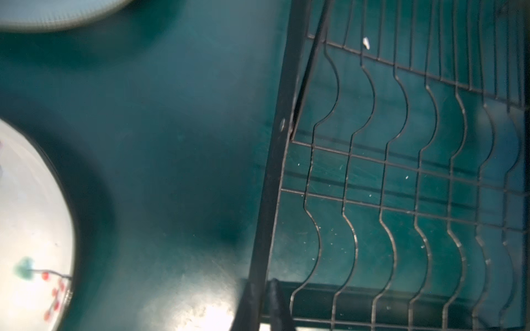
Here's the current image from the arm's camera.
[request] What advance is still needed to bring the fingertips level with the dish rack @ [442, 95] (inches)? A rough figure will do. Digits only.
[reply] 6
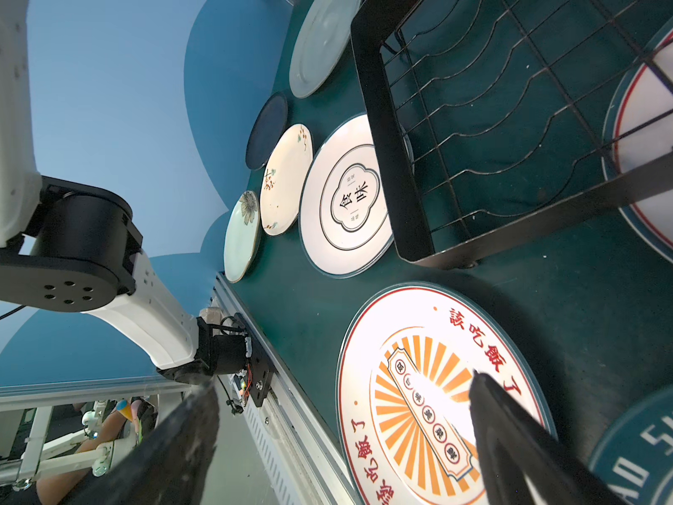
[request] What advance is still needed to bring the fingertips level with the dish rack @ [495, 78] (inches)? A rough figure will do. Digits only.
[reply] 9
